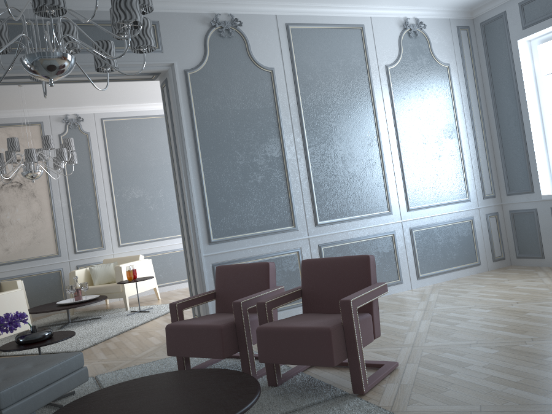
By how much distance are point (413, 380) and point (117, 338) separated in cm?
304

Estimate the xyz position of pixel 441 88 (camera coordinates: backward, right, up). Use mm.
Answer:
(-5583, 1697, 1217)

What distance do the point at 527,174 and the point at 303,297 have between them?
3407 millimetres

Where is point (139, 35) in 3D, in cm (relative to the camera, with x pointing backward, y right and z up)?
(-253, -64, 80)

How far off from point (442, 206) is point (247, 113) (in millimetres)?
2227

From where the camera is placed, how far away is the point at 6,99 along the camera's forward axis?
657cm

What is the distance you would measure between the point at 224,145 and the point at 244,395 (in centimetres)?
272

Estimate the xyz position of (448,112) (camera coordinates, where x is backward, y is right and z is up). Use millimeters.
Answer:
(-5601, 1770, 968)

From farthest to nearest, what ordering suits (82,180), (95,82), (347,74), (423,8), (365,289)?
(82,180), (423,8), (347,74), (95,82), (365,289)

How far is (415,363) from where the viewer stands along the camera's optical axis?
3.00 metres

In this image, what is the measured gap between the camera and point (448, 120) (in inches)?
220

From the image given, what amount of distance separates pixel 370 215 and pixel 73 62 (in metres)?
3.30

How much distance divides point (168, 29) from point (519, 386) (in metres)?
3.55

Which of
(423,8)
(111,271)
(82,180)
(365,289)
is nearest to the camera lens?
(365,289)

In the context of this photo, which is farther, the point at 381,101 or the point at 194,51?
the point at 381,101

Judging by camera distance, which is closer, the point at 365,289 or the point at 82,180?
the point at 365,289

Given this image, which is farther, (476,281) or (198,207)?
(476,281)

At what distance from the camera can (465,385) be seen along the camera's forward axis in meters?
2.58

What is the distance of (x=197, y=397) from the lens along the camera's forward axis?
221 centimetres

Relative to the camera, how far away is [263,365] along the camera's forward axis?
3.34 meters

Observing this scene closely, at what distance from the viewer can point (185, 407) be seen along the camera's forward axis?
2102mm

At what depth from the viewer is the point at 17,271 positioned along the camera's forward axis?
708cm

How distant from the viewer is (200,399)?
7.12 feet
